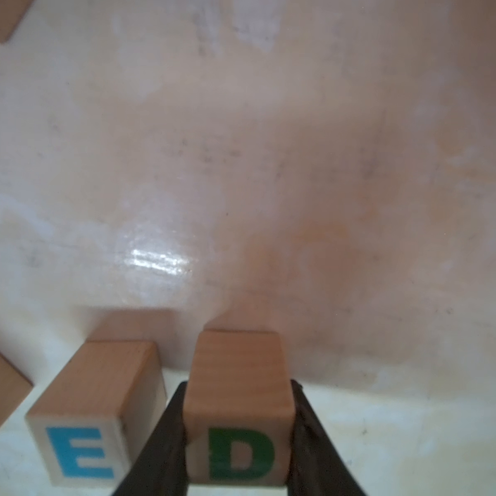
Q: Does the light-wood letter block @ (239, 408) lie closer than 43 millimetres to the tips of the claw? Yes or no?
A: yes
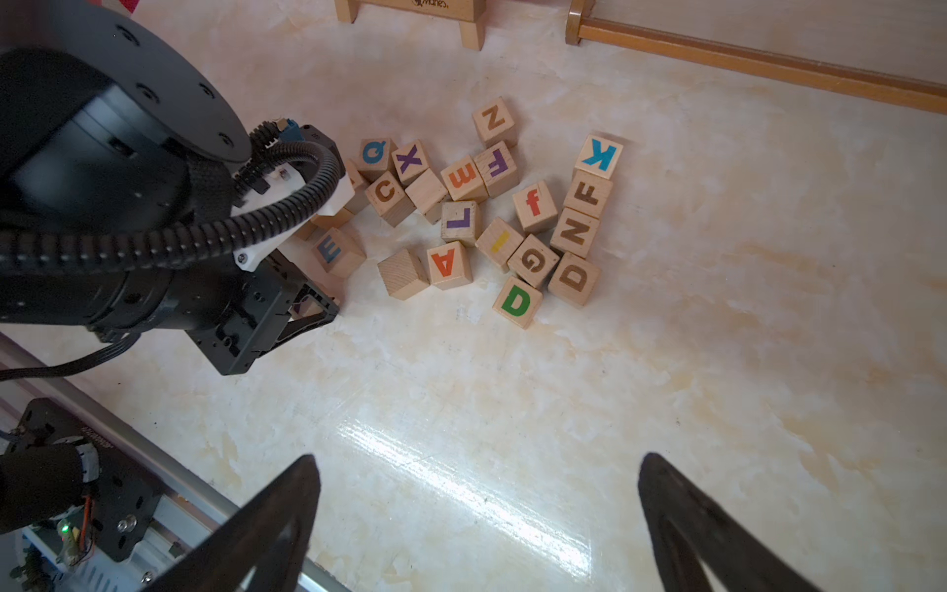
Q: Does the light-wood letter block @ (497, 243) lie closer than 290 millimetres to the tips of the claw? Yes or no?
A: yes
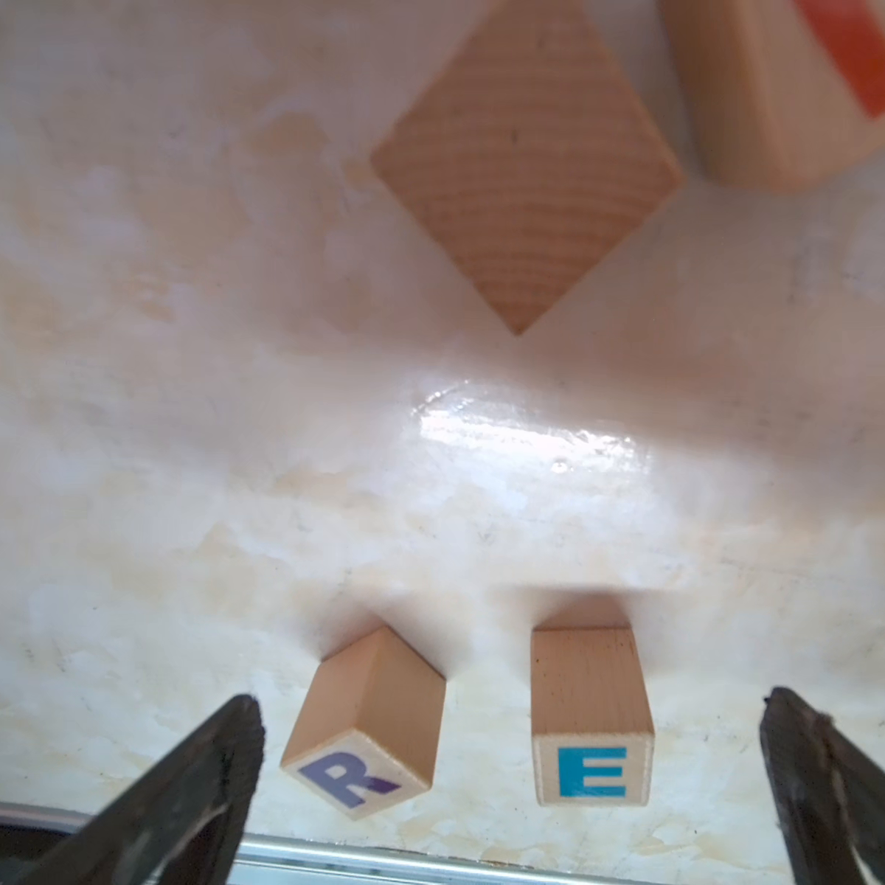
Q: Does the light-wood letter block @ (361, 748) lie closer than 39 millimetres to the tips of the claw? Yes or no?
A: no
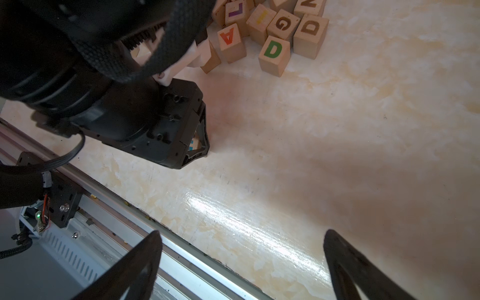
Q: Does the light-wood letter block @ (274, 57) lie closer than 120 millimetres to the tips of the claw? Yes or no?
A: no
